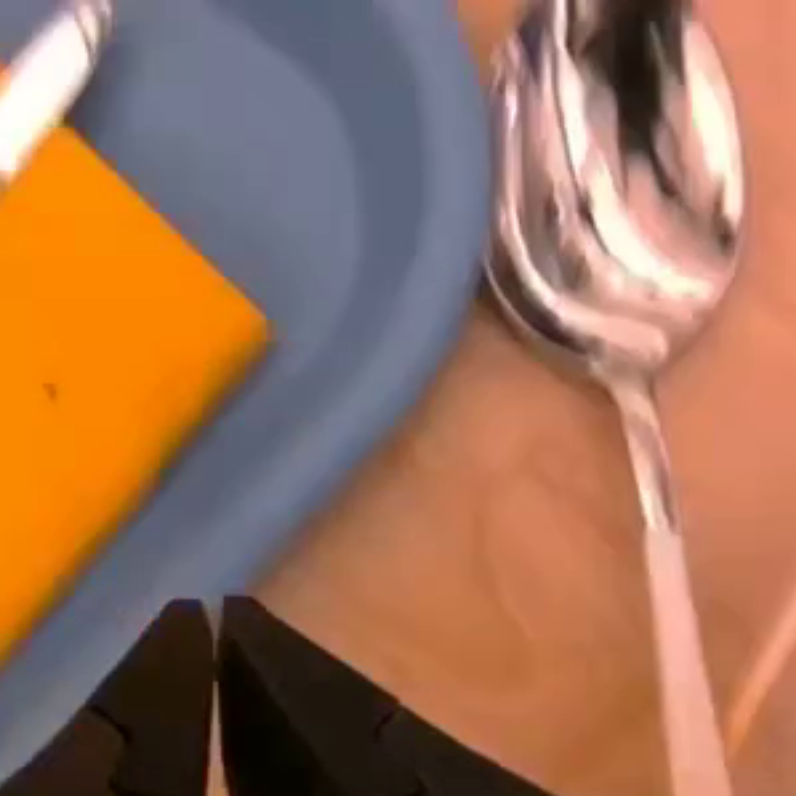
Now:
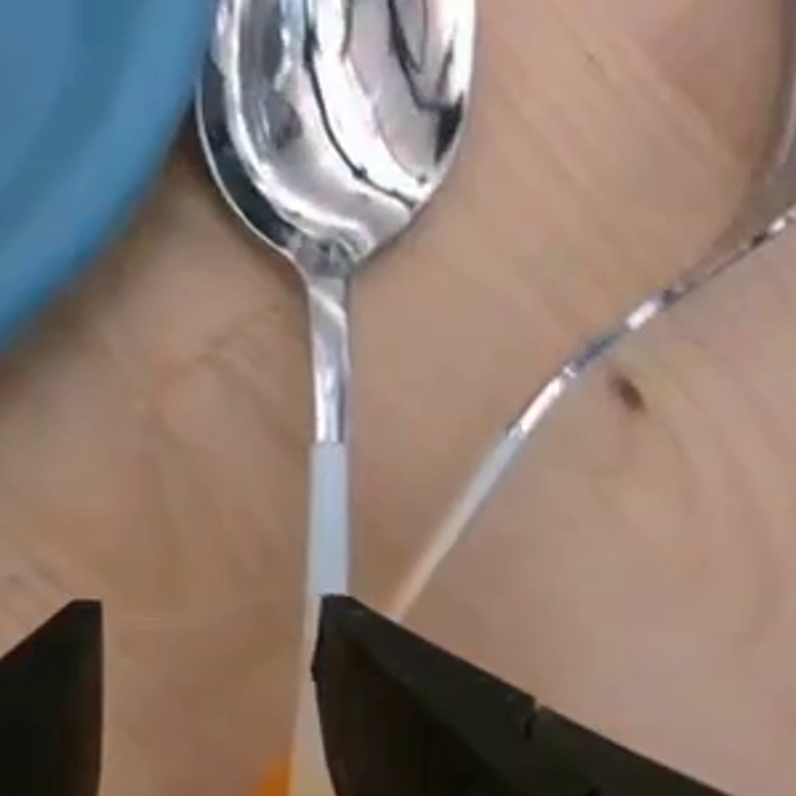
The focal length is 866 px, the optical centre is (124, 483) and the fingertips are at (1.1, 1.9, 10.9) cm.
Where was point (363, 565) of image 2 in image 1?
[712, 641]
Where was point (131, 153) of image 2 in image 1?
[434, 313]
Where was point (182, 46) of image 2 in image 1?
[471, 224]
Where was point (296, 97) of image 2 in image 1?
[579, 244]
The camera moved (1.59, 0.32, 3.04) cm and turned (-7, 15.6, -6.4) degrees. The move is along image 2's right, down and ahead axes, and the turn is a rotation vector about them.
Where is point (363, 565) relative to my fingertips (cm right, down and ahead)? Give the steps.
Match in image 1: (712, 641)
Lens distortion: small, but there's too little parallax to triangulate reliably
Depth ≈ 14.4 cm
Right of the camera = (x − centre x) × depth / focal length = (363 − 124) × 14.4 / 866 = 4.0 cm
Down from the camera = (y − centre y) × depth / focal length = (565 − 483) × 14.4 / 866 = 1.4 cm
From the fingertips = (right, down, depth) − fingertips = (4.0, 1.4, 14.4) − (1.1, 1.9, 10.9) = (2.9, -0.5, 3.5) cm
Between the fingers? no
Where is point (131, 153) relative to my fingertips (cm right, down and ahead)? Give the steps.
Match in image 1: (434, 313)
Lens distortion: small
With the camera's turn undone = (434, 313) rotated by (7, -15.6, 6.4) degrees = (213, 235)
Parallax in x = 213 − 131 = 82 px
Pixels from centre = 213 − 124 = 89 px
Depth = (focal length × move right − pixels from centre × move ahead) / parallax = (866 × 1.59 − 89 × 3.04) / 82 = (1376.94 − 270.56) / 82 = 1106.38 / 82 = 13.5 cm
Right of the camera = (x − centre x) × depth / focal length = (131 − 124) × 13.5 / 866 = 0.1 cm
Down from the camera = (y − centre y) × depth / focal length = (153 − 483) × 13.5 / 866 = -5.1 cm
From the fingertips = (right, down, depth) − fingertips = (0.1, -5.1, 13.5) − (1.1, 1.9, 10.9) = (-1.0, -7.0, 2.6) cm
Between the fingers? no
